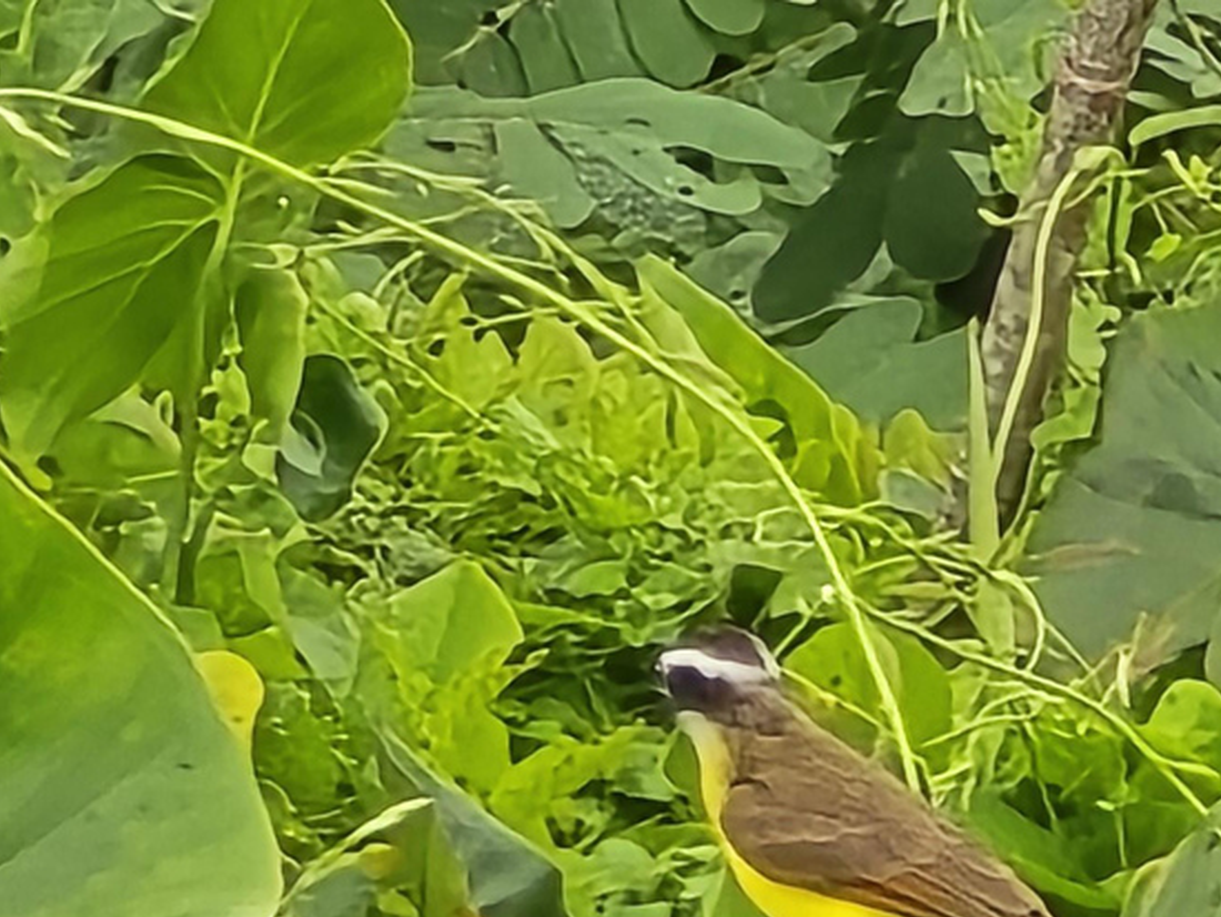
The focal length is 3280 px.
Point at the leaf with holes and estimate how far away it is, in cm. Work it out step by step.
Location: (616, 140)
Endpoints: (398, 132), (824, 158)
Apparent size = √((824 − 398)² + (158 − 132)²) = 427 px
Physical size ≈ 16.8 cm
Depth = focal length × physical size ÷ apparent size = 3280 × 16.8 ÷ 427 = 129.0 cm
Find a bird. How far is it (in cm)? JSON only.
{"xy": [862, 844], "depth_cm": 86.6}
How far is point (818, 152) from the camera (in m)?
1.33
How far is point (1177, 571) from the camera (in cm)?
112.6
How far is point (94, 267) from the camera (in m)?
0.90
